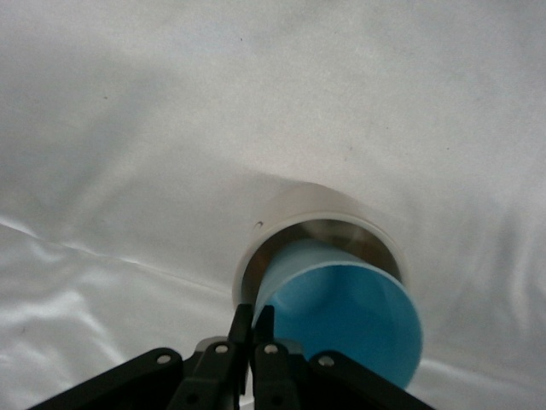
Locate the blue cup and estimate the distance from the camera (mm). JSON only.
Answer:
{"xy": [340, 315], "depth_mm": 213}

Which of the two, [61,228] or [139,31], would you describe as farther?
[61,228]

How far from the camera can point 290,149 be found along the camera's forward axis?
0.242 m

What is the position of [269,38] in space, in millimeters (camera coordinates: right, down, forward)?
(-4, -114, 222)

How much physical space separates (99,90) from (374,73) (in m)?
0.193

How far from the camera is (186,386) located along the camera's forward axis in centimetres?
9.1

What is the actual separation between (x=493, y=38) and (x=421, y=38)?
4.8 cm

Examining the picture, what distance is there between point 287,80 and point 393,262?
0.500 feet

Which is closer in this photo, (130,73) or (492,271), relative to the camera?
(130,73)

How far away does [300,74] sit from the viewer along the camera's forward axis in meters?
0.228

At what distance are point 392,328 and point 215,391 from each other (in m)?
0.122

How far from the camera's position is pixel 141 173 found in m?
0.248

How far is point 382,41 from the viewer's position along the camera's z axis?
22.1cm

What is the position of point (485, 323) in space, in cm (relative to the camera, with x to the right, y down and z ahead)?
(18.1, 9.8, 28.1)

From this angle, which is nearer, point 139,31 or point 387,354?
point 387,354

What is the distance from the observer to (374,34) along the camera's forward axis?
0.220m

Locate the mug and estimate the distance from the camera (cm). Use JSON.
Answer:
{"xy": [295, 209], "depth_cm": 22.8}

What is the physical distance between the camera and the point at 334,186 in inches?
9.77

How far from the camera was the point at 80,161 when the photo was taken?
0.804 ft
